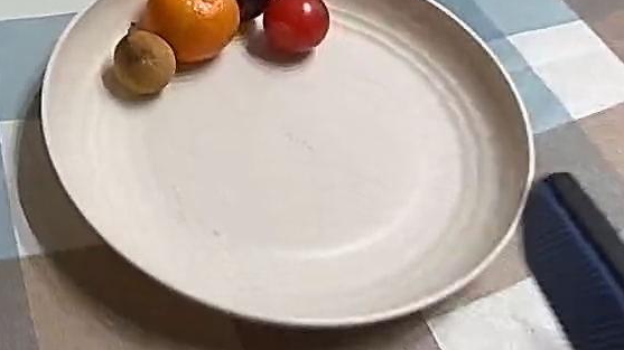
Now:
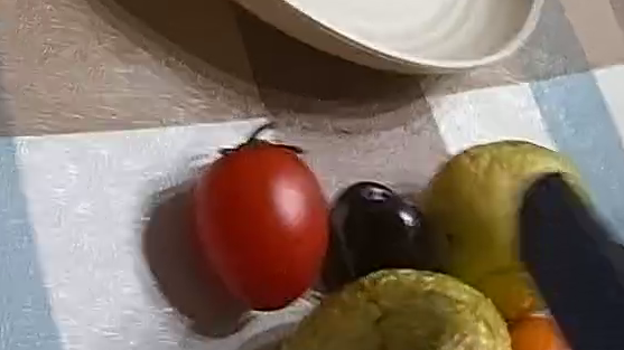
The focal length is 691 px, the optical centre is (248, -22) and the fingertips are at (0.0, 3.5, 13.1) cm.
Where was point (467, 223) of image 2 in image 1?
out of view
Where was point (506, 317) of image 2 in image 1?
out of view
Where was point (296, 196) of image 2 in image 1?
out of view
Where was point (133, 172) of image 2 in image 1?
out of view
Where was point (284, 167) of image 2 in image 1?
out of view
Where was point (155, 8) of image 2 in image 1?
[160, 319]
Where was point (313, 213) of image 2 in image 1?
out of view
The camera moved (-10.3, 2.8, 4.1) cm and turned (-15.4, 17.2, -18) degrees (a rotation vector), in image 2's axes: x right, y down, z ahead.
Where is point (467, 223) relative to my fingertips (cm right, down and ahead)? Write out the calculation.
Same point in image 1: out of view, so can't triangulate
Estimated depth: about 16.0 cm
Right of the camera: about 5.5 cm
Down from the camera: about 6.2 cm
Offset = (right, down, depth) - fingertips = (5.5, 6.2, 16.0) - (0.0, 3.5, 13.1) = (5.5, 2.7, 2.9) cm
If I closed now, would that point be between the fingertips? no
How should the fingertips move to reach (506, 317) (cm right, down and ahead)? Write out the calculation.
Same point in image 1: out of view, so can't triangulate
Estimated depth: about 15.1 cm
Right of the camera: about 6.6 cm
Down from the camera: about 8.6 cm
Offset = (right, down, depth) - fingertips = (6.6, 8.6, 15.1) - (0.0, 3.5, 13.1) = (6.6, 5.1, 2.0) cm
If I closed now, would that point be between the fingertips? no
